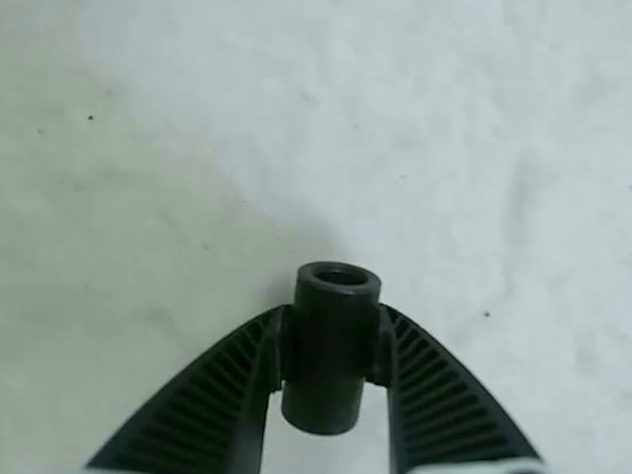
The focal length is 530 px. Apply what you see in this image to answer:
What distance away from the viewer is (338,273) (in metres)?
0.128

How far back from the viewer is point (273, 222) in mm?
134

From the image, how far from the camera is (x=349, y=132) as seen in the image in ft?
0.424

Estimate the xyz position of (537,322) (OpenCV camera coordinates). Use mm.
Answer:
(58, 23, 138)

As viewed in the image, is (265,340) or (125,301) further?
(125,301)

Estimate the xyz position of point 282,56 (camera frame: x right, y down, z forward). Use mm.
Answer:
(-8, -42, 126)

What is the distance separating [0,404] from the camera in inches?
5.69

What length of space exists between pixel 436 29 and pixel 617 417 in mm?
113

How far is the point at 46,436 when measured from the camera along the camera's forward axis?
0.146 meters

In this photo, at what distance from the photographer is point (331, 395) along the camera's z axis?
0.396ft

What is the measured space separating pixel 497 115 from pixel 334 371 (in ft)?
0.236

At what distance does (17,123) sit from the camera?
13.0 centimetres

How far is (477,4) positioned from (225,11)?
5.7cm

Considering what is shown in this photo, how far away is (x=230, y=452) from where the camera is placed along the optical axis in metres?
0.086

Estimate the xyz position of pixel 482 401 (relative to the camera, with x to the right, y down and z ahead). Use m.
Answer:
(0.029, 0.029, 0.093)

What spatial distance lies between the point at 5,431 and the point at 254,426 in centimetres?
8.7

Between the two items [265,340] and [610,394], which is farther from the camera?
[610,394]

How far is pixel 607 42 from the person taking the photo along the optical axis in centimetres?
12.4

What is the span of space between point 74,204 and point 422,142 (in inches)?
3.39
